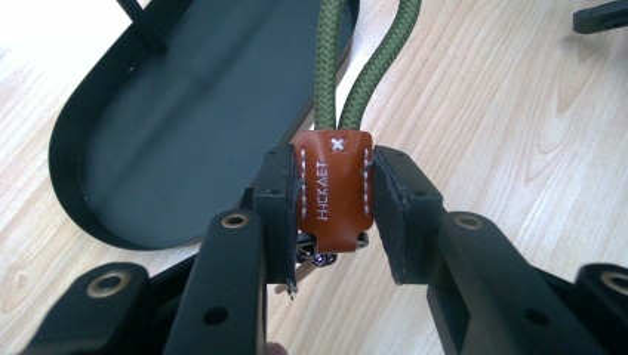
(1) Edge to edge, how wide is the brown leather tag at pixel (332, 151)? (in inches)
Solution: Approximately 0.8 inches.
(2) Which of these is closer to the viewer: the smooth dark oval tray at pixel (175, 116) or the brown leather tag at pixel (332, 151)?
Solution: I'd say the brown leather tag.
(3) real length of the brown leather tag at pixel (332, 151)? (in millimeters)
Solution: It's 35 millimeters long.
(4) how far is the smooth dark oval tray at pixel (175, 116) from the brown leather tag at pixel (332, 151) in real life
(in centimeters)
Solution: Just about 22.3 centimeters.
